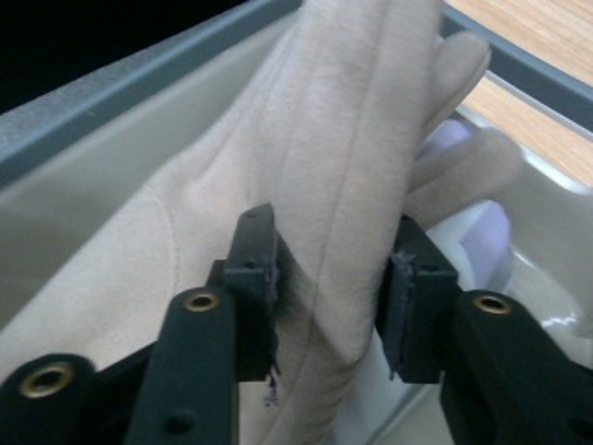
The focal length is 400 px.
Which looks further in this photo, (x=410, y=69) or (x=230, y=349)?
(x=410, y=69)

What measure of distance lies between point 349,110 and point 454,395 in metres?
0.057

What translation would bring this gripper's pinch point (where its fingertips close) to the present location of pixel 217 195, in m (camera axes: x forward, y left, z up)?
(0.009, 0.029, 0.015)

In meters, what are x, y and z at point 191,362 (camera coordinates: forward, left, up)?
(0.055, 0.014, -0.019)

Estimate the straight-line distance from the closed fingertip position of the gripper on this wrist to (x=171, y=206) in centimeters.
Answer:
4.6

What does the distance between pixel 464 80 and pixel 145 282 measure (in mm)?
108

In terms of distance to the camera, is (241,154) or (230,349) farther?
(241,154)

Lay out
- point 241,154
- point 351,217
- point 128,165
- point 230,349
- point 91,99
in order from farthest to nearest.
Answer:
1. point 128,165
2. point 91,99
3. point 241,154
4. point 351,217
5. point 230,349

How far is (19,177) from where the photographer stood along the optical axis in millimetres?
153

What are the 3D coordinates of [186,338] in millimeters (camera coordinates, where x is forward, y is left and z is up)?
(60, 17, -17)

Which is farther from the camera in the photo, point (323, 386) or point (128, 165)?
point (128, 165)

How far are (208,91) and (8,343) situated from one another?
120 mm

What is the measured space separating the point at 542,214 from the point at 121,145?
175 millimetres

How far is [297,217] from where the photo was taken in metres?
0.087

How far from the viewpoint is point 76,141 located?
0.158 meters

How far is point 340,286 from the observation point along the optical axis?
0.086 metres

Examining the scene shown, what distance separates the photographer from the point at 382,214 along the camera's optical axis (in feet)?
0.275

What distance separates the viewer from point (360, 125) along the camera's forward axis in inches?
3.29

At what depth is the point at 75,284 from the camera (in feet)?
0.367

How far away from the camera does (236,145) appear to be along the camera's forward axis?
0.433 feet

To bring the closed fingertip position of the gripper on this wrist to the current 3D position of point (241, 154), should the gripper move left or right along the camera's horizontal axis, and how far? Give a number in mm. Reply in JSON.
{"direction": "left", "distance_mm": 23}

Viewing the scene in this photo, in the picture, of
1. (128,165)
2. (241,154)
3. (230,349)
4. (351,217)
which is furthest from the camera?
(128,165)

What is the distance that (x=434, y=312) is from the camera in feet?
0.245

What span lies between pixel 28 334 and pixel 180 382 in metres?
0.084

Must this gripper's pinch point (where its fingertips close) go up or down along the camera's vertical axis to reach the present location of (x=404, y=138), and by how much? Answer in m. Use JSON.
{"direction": "up", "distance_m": 0.024}

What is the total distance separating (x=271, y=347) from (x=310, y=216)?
2.8 centimetres

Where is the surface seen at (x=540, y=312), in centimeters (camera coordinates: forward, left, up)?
(17.7, -10.5, -3.9)
